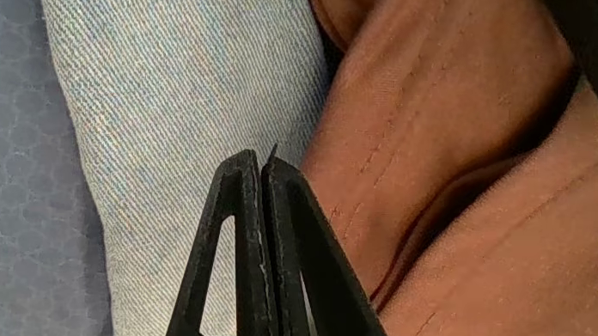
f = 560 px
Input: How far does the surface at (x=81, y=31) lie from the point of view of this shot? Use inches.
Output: 5.0
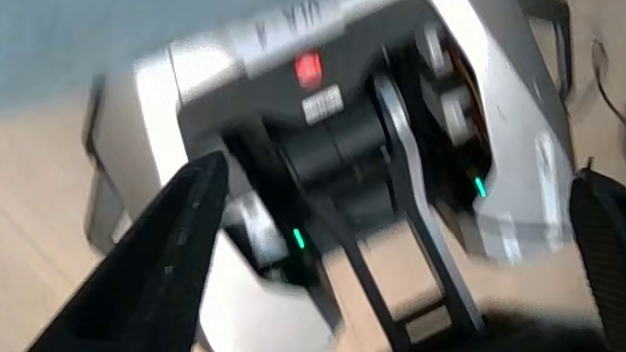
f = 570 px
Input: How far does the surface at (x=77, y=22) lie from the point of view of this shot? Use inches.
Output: 7.0
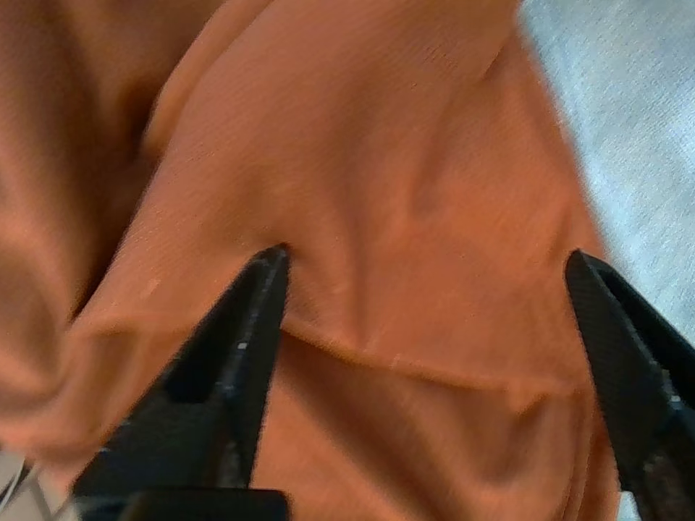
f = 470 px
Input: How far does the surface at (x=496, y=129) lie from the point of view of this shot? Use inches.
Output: 5.2
